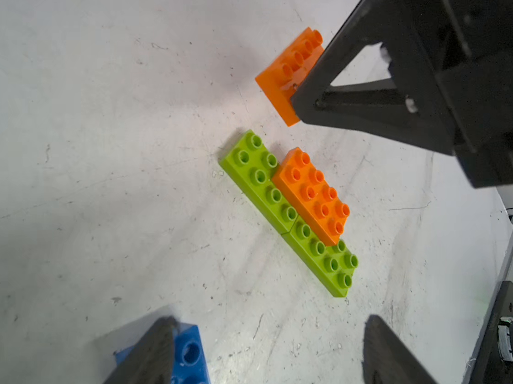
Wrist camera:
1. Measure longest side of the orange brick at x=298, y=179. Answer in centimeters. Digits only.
6.5
